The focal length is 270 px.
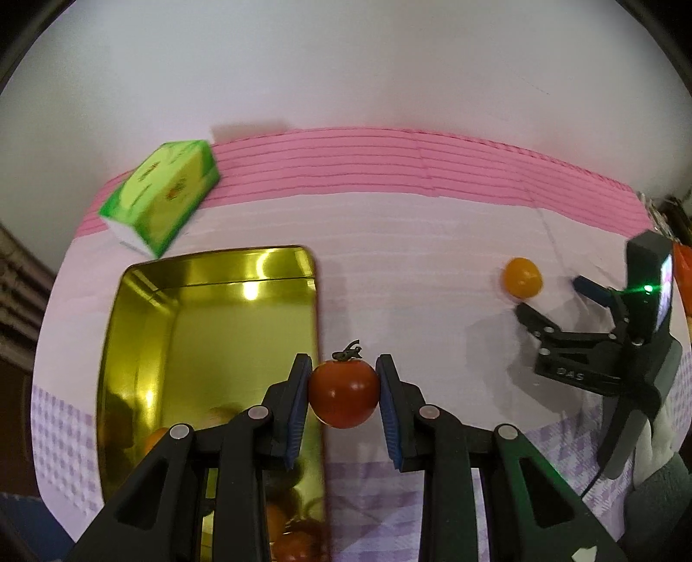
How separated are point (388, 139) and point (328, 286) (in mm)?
237

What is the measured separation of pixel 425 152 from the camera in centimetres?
30.5

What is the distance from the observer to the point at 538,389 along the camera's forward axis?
174 mm

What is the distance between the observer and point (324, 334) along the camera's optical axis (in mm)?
202

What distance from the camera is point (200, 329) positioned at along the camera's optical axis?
20.1 centimetres

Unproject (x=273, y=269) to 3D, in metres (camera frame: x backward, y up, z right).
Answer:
(-0.204, 0.019, -0.055)

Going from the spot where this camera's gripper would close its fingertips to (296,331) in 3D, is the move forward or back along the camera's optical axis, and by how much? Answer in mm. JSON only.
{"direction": "forward", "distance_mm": 71}

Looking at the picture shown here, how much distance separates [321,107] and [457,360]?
35.2 centimetres

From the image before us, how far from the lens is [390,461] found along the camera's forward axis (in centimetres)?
15.7

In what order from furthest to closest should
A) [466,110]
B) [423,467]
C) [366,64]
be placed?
[466,110] > [366,64] > [423,467]

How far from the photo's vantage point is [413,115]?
31.3 centimetres

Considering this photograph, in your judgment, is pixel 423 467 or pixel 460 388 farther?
pixel 460 388

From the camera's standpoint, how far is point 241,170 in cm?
29.6

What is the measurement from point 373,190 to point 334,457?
25.3cm

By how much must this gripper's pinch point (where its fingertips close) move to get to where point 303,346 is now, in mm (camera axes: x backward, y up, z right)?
(-65, -5, -30)

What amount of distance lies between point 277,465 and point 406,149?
1.166ft

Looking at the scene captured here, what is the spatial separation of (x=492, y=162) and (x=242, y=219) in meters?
0.34

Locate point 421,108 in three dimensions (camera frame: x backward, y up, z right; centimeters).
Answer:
(-30.2, 26.3, 10.9)

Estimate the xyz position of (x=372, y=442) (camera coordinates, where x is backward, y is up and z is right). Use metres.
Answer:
(-0.165, -0.104, 0.020)

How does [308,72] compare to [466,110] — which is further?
[466,110]

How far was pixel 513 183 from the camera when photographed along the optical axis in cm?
28.6

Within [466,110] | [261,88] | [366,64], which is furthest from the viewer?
[466,110]

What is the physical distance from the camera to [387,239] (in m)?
0.24

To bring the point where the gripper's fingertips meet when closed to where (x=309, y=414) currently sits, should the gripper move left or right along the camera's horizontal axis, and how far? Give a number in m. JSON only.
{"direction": "left", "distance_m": 0.025}

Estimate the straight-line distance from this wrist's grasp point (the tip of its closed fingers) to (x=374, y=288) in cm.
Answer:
10.0

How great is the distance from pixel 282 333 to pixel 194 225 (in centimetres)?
17.0

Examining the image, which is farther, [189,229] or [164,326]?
[189,229]
